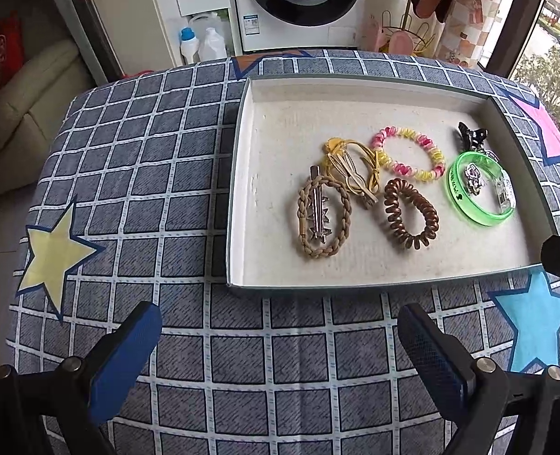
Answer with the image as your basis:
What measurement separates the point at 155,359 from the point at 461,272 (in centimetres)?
24.7

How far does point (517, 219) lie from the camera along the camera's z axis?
0.211m

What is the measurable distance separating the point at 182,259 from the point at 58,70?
107.4cm

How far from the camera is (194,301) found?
0.200 meters

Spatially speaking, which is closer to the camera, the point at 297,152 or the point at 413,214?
the point at 413,214

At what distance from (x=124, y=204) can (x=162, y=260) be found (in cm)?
7.3

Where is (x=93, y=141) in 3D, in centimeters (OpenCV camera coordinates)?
(-22.8, -10.4, 28.2)

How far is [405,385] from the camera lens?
16.5 cm

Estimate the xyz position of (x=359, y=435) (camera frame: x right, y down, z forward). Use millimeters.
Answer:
(55, 144, 152)

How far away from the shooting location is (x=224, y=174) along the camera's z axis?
9.74 inches

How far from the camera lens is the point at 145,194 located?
24.5 centimetres

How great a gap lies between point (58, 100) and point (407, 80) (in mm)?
1126

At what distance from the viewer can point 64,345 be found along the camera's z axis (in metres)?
0.182

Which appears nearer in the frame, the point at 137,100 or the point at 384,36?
the point at 137,100

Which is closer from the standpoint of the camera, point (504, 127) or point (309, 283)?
point (309, 283)

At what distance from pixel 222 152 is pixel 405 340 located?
0.734 ft

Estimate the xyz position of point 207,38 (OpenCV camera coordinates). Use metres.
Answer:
(-0.310, -0.811, 1.000)

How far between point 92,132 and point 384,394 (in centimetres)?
41.0

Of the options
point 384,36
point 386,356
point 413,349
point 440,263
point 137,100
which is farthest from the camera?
point 384,36

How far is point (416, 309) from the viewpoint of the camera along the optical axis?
9.7 cm

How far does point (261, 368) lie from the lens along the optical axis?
0.177 m

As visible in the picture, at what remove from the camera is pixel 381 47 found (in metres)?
1.052

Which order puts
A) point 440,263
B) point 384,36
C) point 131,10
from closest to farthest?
point 440,263 < point 131,10 < point 384,36
